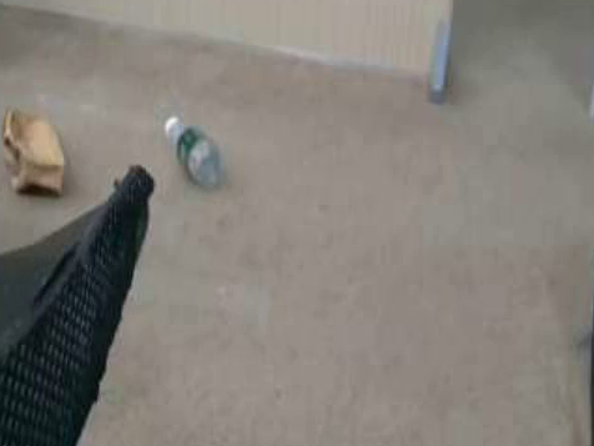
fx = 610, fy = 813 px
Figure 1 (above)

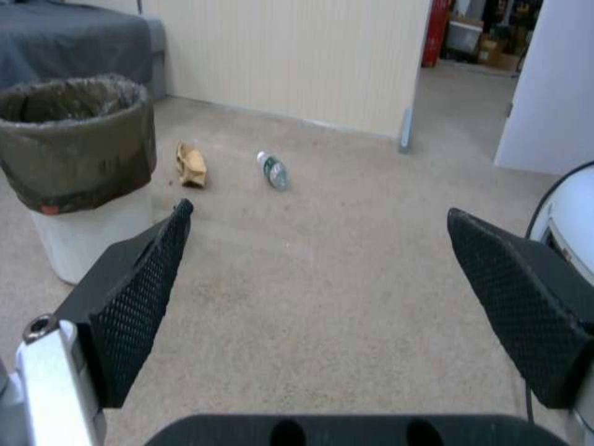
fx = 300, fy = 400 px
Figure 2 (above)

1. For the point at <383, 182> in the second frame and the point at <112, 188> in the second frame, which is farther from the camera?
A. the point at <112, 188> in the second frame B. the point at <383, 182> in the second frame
B
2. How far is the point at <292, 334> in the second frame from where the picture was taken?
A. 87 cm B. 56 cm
B
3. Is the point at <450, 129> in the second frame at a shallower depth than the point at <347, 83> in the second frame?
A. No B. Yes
A
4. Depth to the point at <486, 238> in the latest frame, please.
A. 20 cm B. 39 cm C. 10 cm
C
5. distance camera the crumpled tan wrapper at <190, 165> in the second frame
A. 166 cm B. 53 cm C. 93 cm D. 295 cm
C
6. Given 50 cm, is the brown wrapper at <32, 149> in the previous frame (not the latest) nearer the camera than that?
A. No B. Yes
A
